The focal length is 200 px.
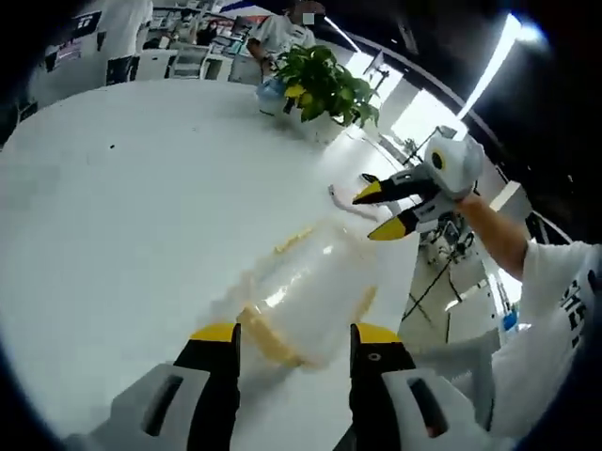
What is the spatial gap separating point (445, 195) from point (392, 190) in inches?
3.23

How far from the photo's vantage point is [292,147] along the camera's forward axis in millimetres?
544

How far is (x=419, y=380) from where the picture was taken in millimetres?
48

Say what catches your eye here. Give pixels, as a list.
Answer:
- white table [121, 207]
- clear container [306, 296]

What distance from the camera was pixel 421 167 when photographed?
0.255 meters

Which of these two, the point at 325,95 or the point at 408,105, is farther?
the point at 408,105

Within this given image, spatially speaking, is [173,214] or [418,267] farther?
[418,267]

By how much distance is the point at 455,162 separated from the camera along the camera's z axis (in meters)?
0.174

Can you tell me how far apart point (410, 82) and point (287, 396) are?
6066 millimetres

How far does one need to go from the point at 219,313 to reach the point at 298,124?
2.061 ft

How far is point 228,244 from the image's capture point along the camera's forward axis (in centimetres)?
24.8

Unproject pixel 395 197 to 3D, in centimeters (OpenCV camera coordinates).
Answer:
(14.9, -5.3, 27.7)

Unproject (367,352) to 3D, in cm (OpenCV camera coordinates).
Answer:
(3.2, 5.5, 7.5)

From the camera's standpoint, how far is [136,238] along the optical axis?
18.1cm

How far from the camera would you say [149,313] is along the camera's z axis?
0.478 ft

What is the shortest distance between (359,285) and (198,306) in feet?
0.839

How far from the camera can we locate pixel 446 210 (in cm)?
21.2

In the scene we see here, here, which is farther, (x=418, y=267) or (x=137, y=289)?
(x=418, y=267)
